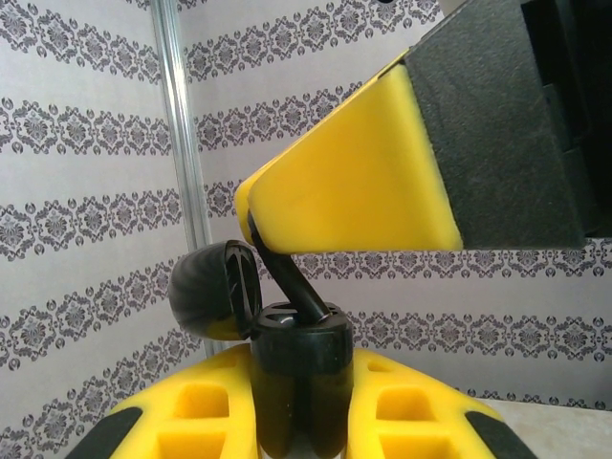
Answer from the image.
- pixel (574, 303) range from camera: 557 millimeters
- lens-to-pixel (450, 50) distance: 66 millimeters
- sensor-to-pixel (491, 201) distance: 69 millimeters
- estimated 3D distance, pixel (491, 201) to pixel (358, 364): 42 millimeters
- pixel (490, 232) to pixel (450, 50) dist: 34 millimeters
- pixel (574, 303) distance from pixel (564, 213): 612 millimeters
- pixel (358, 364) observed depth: 78 millimeters
